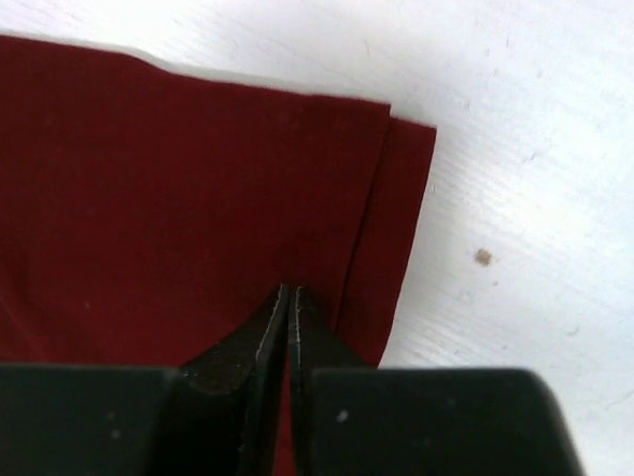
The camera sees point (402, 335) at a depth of 17 cm.
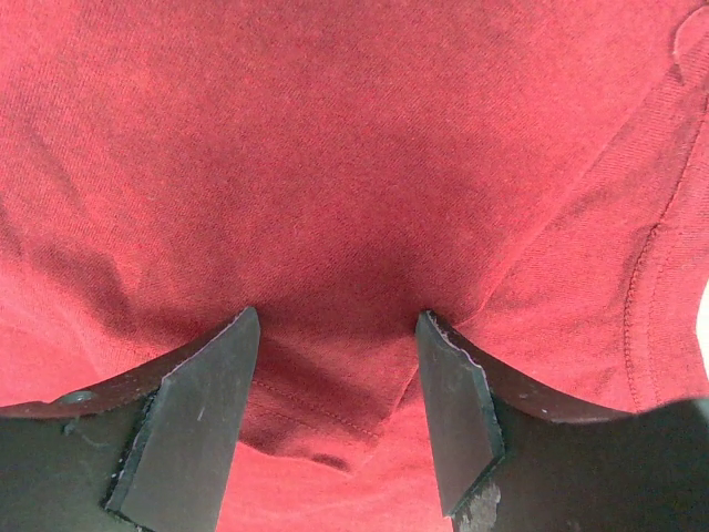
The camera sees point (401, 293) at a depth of 14 cm.
